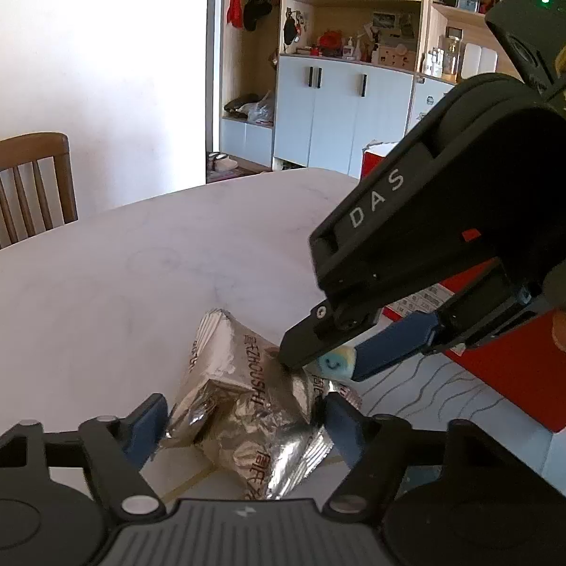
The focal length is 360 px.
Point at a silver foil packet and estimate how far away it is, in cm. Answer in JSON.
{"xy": [242, 407], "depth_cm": 12.7}
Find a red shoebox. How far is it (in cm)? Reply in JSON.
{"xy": [539, 381], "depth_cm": 16.6}
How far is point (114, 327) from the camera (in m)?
0.227
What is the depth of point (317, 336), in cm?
13.4
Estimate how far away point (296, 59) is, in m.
1.895
